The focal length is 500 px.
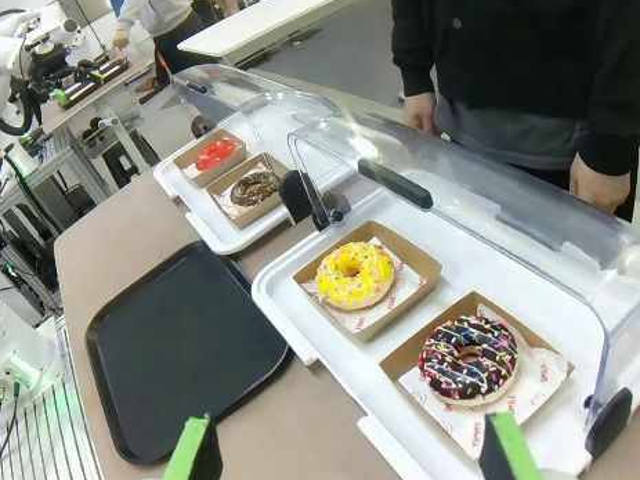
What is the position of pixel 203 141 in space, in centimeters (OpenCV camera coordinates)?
(-25.6, -21.8, 107.0)

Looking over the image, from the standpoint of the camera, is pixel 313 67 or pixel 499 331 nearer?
pixel 499 331

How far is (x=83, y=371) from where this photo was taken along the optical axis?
2.250 feet

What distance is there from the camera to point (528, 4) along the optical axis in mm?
538

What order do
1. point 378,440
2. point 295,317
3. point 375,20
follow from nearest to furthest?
point 378,440
point 295,317
point 375,20

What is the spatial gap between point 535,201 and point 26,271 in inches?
96.83

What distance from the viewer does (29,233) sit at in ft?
8.070

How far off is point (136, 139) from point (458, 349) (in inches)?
98.88

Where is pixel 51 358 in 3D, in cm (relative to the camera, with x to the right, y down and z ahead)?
(-59.1, 25.2, 96.5)

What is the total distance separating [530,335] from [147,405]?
0.468 metres

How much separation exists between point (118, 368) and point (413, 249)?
0.447m

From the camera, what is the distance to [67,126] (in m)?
2.131

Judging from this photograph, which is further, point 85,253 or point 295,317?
point 85,253

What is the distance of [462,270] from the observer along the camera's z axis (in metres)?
0.562

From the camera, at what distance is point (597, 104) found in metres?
0.510

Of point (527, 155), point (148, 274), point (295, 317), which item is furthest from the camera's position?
point (148, 274)

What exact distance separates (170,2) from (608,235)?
2.416 metres

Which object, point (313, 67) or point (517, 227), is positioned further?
point (313, 67)

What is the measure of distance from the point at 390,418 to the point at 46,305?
2.404 metres

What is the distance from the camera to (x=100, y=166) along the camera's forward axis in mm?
2668

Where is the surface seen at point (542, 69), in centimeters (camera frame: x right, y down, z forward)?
(29.5, -23.1, 59.7)

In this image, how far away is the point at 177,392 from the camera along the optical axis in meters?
0.592

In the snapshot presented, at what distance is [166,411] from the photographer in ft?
1.878
